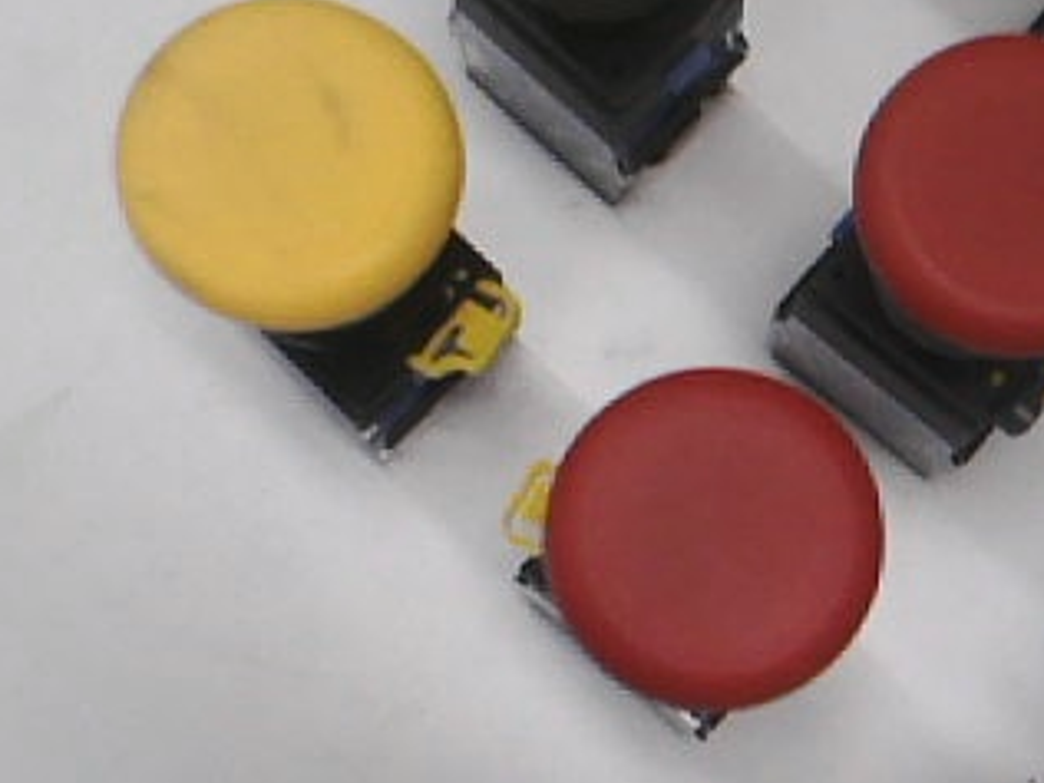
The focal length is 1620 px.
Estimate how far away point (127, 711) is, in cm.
24.2
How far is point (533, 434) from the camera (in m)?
0.25
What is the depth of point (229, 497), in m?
0.25
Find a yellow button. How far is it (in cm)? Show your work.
Pixel: (289, 137)
Edge pixels: (120, 165), (460, 165)
Size in the image = 460 - 120 = 340 px
Real size ≈ 3.7 cm
Depth = focal length * real size / size in the image = 1620 * 3.7 / 340 = 17.6 cm
